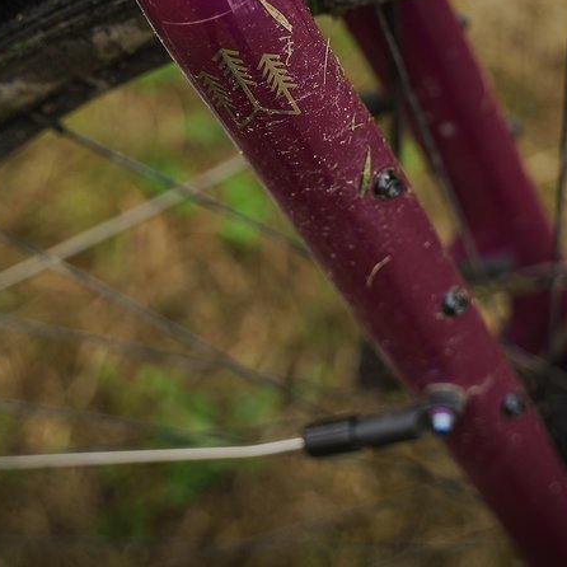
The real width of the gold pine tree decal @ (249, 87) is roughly 4 centimeters.
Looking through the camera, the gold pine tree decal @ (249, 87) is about 56 centimeters away.
